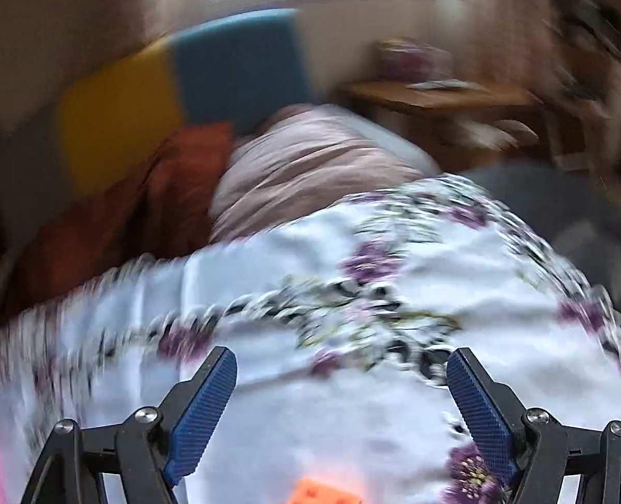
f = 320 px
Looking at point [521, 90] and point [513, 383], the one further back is point [521, 90].
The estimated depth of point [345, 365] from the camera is 24.3 cm.
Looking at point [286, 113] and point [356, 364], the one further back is point [286, 113].
